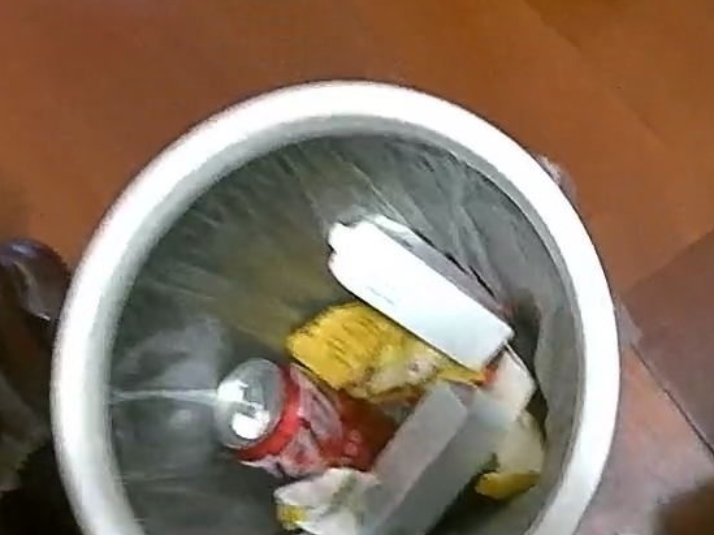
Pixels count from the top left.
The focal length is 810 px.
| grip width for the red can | 2.3 inches |
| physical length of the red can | 3.9 inches |
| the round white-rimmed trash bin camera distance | 15.9 inches |
